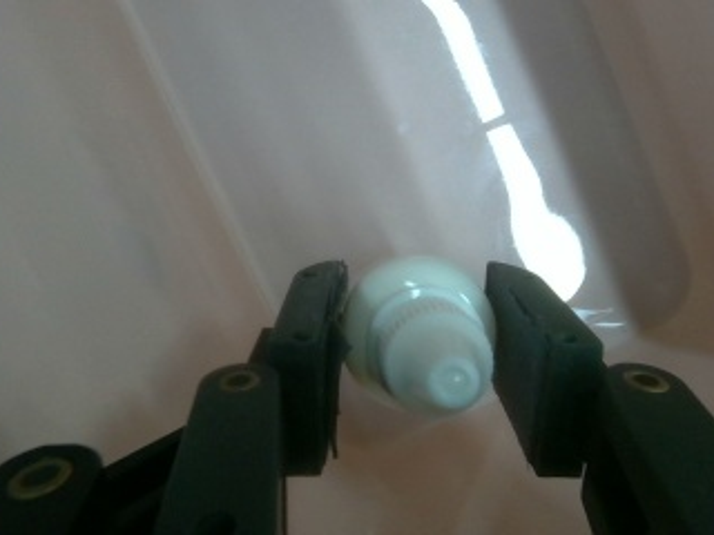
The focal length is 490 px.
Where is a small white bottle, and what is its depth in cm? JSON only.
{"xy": [418, 326], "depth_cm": 7.9}
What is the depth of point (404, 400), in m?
0.081
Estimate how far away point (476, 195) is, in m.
0.170
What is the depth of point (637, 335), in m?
0.173
